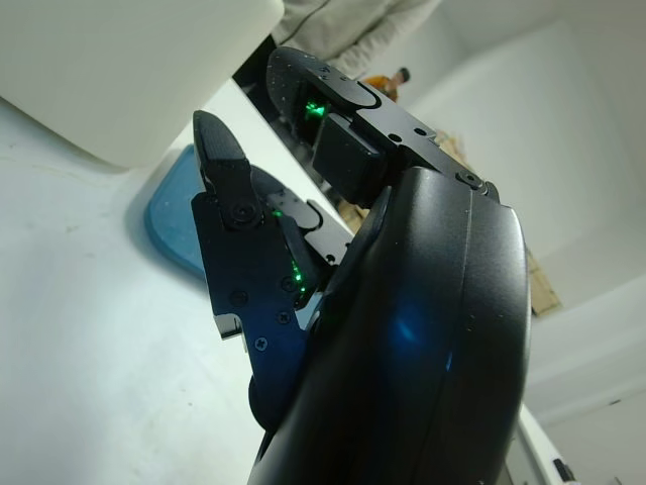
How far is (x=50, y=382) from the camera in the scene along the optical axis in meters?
0.134

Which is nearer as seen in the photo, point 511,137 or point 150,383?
point 150,383

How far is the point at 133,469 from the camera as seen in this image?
142 millimetres

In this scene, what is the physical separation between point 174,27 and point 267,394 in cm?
19.9

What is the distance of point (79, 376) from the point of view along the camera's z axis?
0.144 metres

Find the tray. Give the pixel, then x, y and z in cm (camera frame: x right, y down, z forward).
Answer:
(172,221), at (-11.0, -1.2, 23.8)

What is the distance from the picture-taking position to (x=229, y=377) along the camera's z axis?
8.36 inches

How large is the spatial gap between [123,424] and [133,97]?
18.7 cm

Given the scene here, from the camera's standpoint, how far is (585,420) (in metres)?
2.505

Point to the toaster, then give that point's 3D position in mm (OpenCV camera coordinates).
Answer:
(130, 71), at (-109, -100, 180)

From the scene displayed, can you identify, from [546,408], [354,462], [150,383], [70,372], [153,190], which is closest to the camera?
[354,462]

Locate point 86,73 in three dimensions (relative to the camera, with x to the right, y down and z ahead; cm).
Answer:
(-13.2, -9.6, 17.4)

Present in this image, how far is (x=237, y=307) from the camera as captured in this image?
73 millimetres

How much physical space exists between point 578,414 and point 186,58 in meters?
3.719

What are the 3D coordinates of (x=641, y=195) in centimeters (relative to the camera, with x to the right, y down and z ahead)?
(327.3, -41.4, 290.5)

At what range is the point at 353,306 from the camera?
0.186 ft

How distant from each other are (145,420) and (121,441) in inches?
0.56

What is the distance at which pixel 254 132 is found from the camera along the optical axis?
21.44 inches

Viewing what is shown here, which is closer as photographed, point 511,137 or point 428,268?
point 428,268
